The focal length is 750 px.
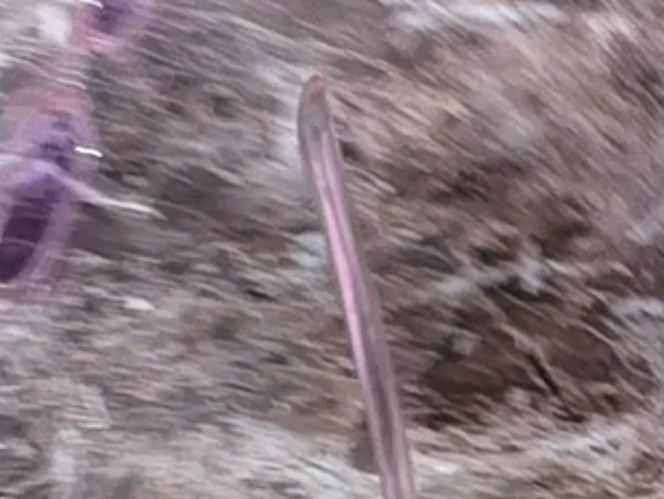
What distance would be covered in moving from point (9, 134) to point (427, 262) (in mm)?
142

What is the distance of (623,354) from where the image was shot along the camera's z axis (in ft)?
0.613

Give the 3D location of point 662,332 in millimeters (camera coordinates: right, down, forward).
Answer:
(88, 21, 186)

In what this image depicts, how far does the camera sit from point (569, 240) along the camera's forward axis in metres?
0.194

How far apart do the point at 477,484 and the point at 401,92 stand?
4.34 inches

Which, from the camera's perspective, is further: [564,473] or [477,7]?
[477,7]

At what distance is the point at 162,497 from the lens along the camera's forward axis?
0.203 meters

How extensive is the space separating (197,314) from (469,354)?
0.077 metres

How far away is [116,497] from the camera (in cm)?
20.6

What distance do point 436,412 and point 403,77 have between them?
9.4 cm

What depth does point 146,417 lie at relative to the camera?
208 mm

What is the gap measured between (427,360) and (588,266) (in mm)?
50

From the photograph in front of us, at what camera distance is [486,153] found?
20.1 cm

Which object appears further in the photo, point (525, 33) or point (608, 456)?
point (525, 33)

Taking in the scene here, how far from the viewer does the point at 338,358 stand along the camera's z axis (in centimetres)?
20.0

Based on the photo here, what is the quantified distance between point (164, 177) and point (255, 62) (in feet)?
0.141

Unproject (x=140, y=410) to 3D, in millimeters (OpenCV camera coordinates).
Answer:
(-56, 45, 208)

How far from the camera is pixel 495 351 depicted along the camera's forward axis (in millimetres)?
193

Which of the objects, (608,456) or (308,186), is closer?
(608,456)

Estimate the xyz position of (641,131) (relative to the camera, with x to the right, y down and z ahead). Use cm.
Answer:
(8.5, -3.4, 19.5)

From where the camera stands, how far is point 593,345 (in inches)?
7.43
